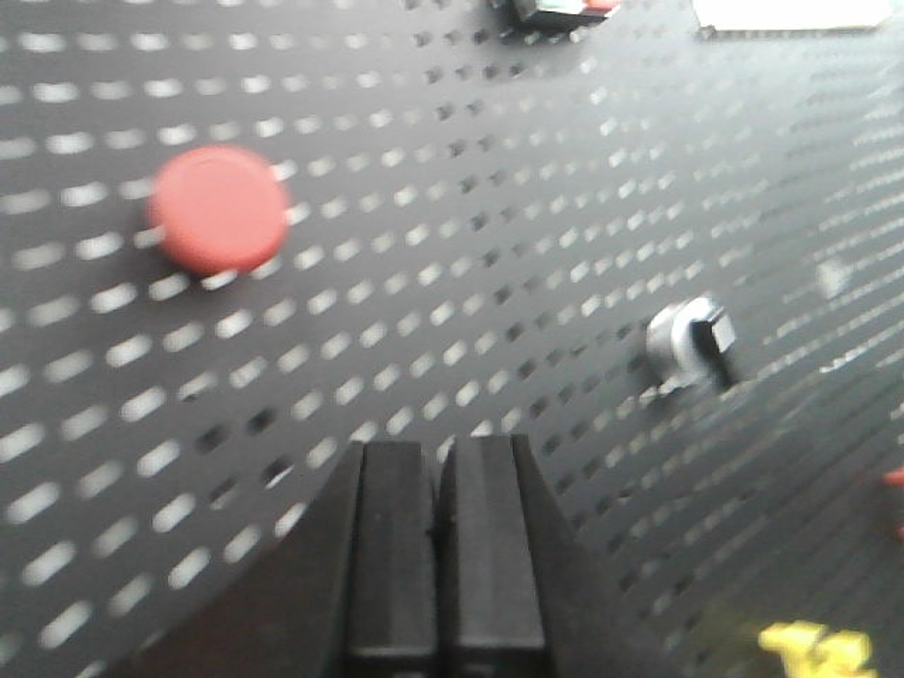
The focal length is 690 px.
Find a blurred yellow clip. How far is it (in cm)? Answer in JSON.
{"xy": [818, 649], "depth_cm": 30.0}
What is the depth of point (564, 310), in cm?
29.7
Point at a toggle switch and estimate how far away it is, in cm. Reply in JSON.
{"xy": [694, 345], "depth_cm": 31.1}
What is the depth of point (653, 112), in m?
0.363
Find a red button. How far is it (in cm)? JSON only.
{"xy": [219, 211], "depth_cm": 19.8}
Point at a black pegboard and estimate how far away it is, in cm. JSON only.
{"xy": [466, 213], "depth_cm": 27.8}
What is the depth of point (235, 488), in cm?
20.6
